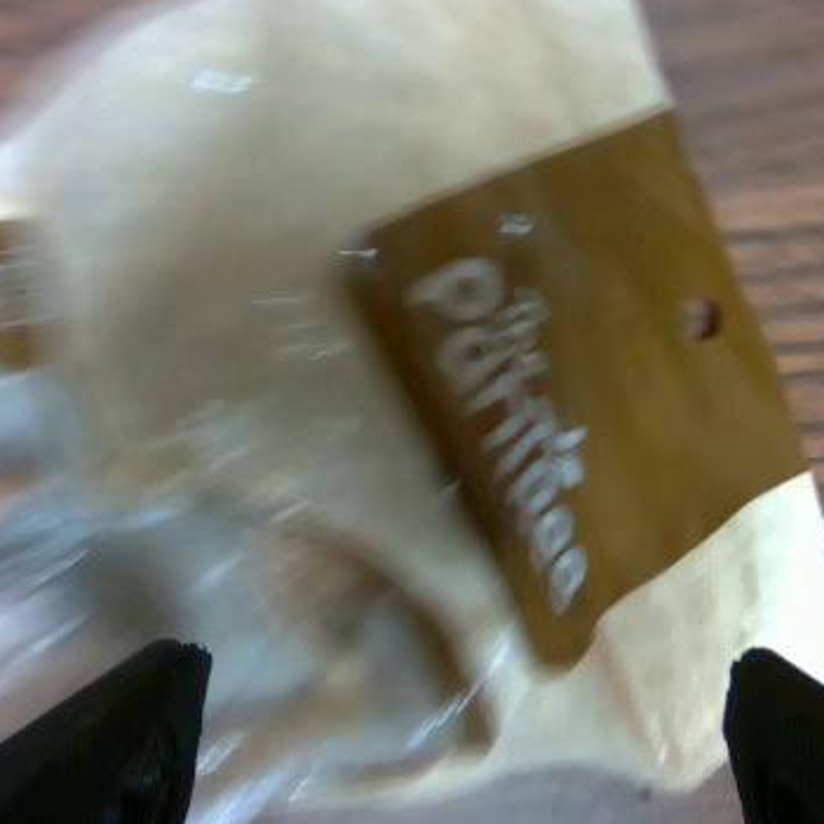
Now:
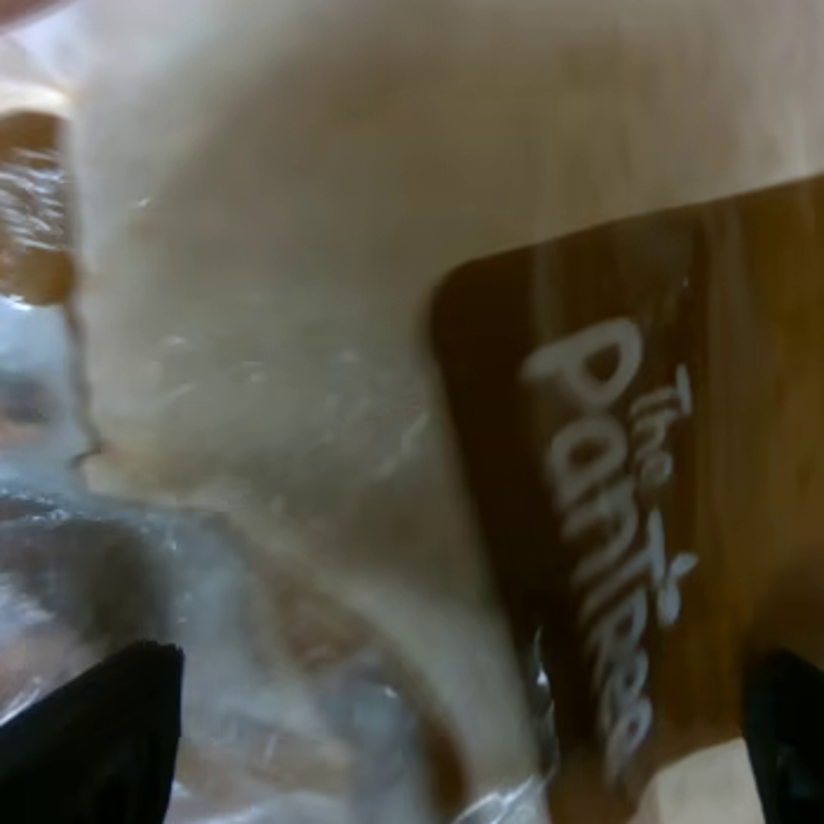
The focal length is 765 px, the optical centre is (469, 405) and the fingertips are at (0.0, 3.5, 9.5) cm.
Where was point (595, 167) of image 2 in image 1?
[422, 155]
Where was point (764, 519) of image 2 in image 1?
[627, 397]
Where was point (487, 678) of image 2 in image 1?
[450, 550]
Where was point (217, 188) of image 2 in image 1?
[153, 235]
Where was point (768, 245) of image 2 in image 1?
[562, 190]
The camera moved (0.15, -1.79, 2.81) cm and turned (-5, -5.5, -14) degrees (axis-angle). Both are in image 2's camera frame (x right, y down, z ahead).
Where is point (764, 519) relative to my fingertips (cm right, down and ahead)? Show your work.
In image 1: (627, 397)
Lens distortion: small
With the camera's turn undone = (627, 397) rotated by (5, 5.5, 14) degrees = (711, 378)
Shift in y = 378 - 519 = -141 px
Pixels from centre = 378 - 405 = -27 px
Depth = (focal length * move down - pixels from centre * move ahead) / shift = (765 * (-1.79) - (-27) * 2.81) / (-141) = (-1369.35 - (-75.87)) / (-141) = -1293.48 / (-141) = 9.2 cm
Right of the camera = (x - centre x) * depth / focal length = (764 - 469) * 9.2 / 765 = 3.5 cm
Down from the camera = (y - centre y) * depth / focal length = (519 - 405) * 9.2 / 765 = 1.4 cm
Offset = (right, down, depth) - fingertips = (3.5, 1.4, 9.2) - (0.0, 3.5, 9.5) = (3.5, -2.1, -0.3) cm
Between the fingers? no
